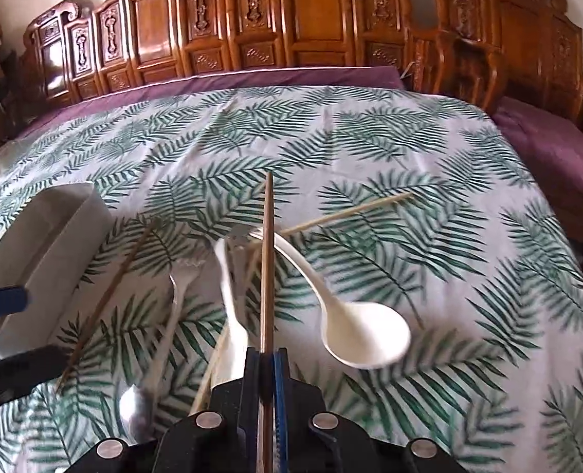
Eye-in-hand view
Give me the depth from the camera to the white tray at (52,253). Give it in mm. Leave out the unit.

229

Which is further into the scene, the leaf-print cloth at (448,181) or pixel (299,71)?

pixel (299,71)

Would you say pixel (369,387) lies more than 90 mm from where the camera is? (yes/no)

Yes

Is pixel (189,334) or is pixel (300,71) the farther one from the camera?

pixel (300,71)

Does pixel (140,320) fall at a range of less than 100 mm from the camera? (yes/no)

No

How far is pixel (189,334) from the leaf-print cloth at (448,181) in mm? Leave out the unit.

325

